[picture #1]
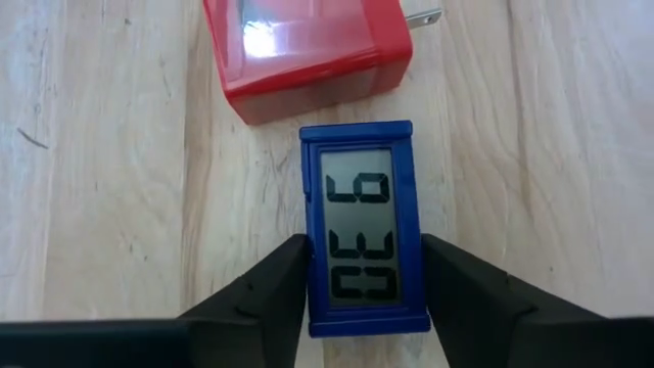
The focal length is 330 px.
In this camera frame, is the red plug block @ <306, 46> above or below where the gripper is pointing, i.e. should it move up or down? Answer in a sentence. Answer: It's up.
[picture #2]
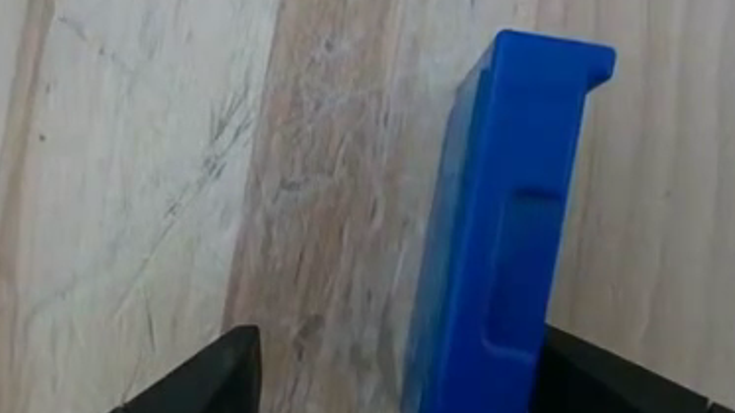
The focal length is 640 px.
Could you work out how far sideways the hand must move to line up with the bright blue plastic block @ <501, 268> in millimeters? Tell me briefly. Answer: Best guess: 14 mm to the right.
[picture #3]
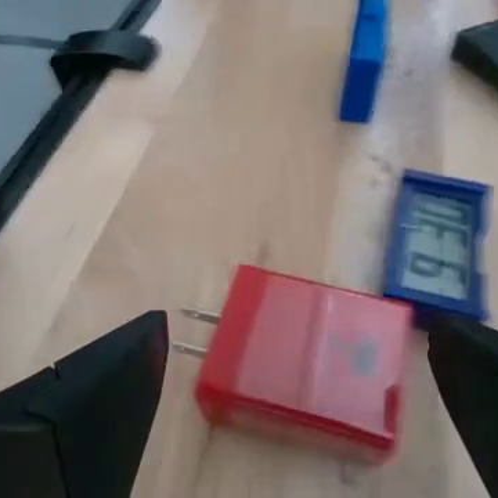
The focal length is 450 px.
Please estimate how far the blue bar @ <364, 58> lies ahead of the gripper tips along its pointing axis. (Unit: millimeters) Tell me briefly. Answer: 124 mm along the approach axis.
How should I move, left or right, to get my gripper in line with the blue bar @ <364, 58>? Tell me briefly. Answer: Looks like right.
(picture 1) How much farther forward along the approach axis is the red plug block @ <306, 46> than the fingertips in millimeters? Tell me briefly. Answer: 9 mm forward.
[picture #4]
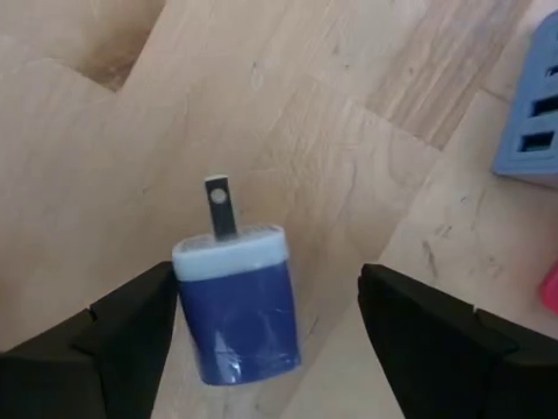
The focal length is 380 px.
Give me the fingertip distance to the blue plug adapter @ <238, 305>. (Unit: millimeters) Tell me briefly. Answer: Around 21 mm, I'd say.
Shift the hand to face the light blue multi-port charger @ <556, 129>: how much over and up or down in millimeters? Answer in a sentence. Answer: Jog 70 mm to the right and 43 mm up.
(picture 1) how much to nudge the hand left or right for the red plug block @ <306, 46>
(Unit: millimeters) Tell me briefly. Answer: About 17 mm to the left.
